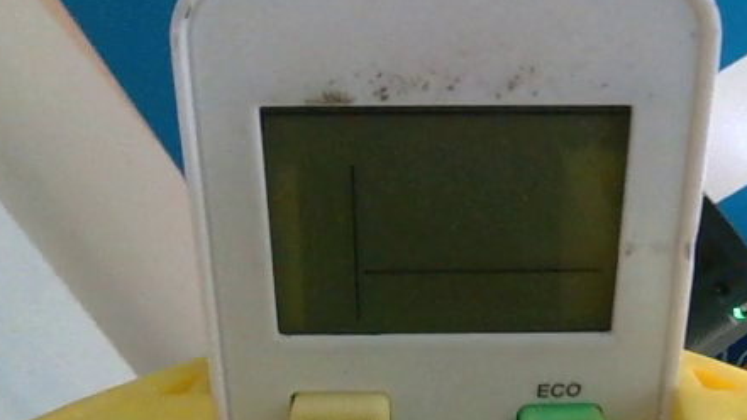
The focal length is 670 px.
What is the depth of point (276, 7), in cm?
6.0
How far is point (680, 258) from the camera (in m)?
0.07
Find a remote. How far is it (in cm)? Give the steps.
Location: (444, 243)
Endpoints: (200, 251), (691, 251)
Span in the image = 691 - 200 = 491 px
Physical span ~ 4.9 cm
Depth = focal length * physical span / span in the image = 670 * 4.9 / 491 = 6.7 cm
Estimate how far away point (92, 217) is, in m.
0.68
